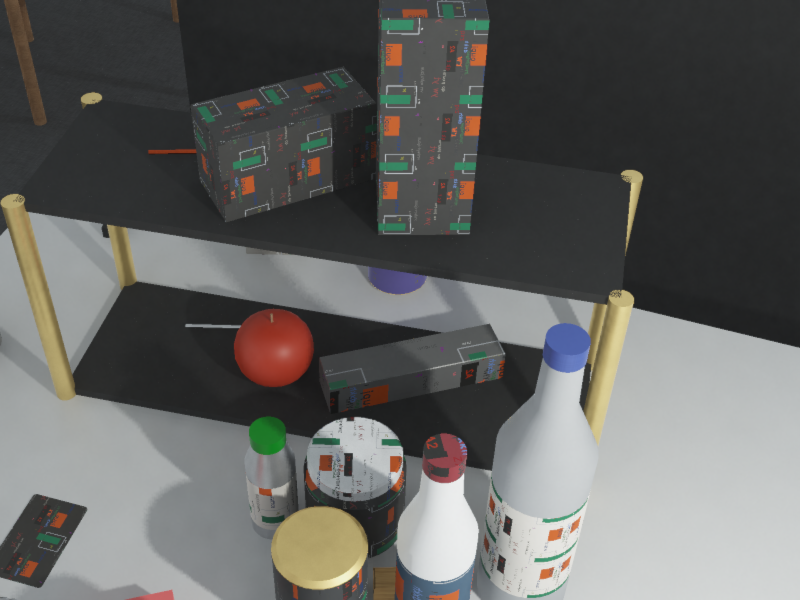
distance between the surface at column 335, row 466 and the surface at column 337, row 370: 16.6 centimetres.
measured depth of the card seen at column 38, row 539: 94.1 centimetres.
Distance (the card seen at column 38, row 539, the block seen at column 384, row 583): 30.9 centimetres.
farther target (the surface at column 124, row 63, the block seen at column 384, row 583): The surface at column 124, row 63.
